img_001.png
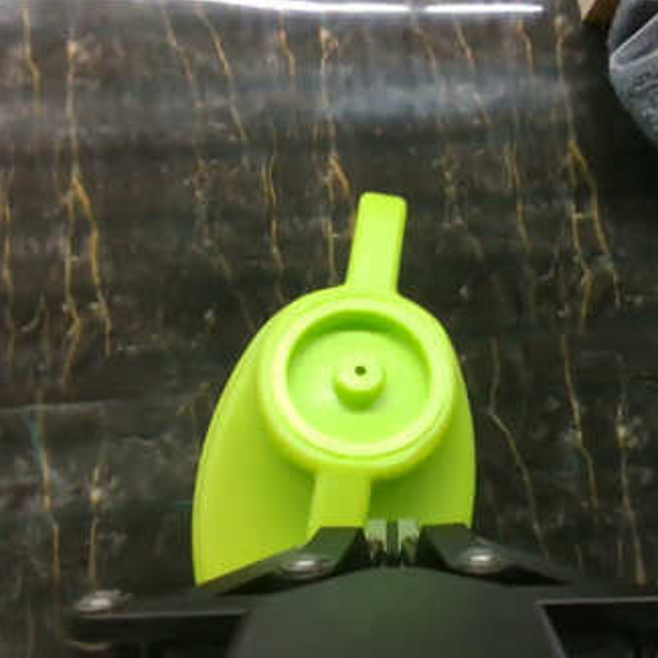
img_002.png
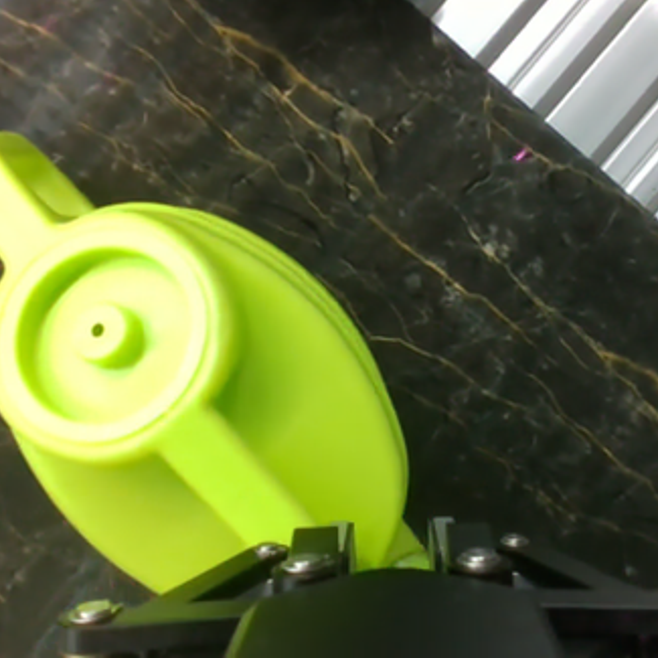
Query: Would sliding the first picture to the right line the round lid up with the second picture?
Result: no
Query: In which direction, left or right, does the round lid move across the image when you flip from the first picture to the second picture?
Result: left
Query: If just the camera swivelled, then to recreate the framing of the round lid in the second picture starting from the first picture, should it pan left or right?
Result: right
